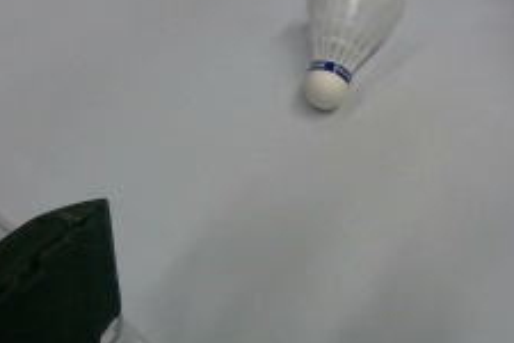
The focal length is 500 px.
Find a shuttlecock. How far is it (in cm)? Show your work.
Location: (350, 24)
Endpoints: (309, 35), (387, 38)
Size in the image = √((387 − 309)² + (38 − 35)²) = 78 px
Actual size ≈ 4.8 cm
Distance = focal length × actual size / size in the image = 500 × 4.8 / 78 = 30.8 cm
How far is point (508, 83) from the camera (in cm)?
31.6
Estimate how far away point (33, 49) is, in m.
0.328
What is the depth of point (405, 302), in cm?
24.1
